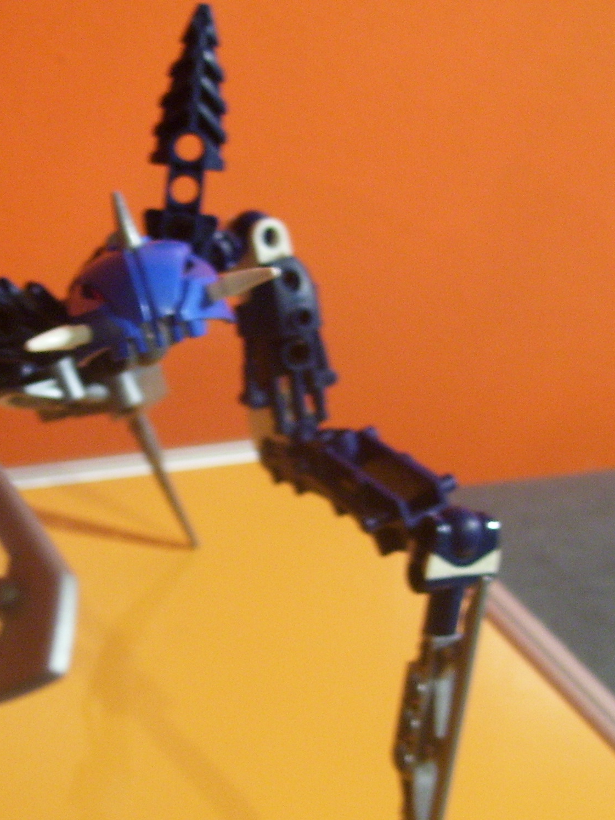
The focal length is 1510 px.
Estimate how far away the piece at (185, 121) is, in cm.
28.6
